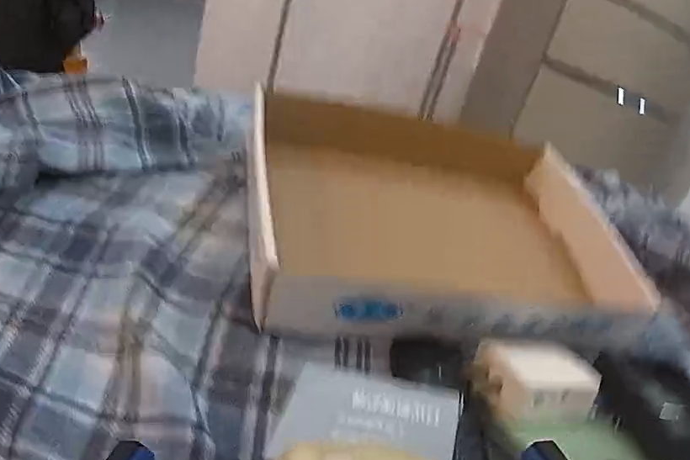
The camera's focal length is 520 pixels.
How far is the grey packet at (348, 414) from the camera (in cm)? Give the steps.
Real span ≈ 6.5 cm
Opposite edges: (282, 411), (458, 420)
Span in the image = √((458 − 282)² + (420 − 411)²) = 176 px
Distance = focal length × real span ÷ span in the image = 520 × 6.5 ÷ 176 = 19.2 cm
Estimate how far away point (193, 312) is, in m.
0.234
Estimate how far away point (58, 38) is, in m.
1.108
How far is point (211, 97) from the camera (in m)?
0.392
